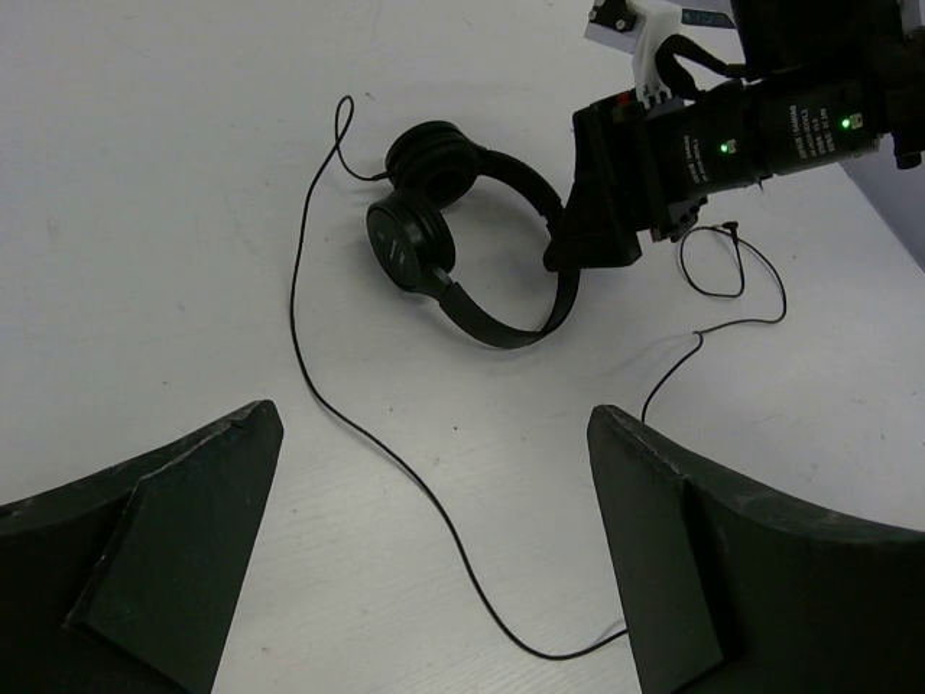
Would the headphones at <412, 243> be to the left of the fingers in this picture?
yep

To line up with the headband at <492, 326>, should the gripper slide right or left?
right

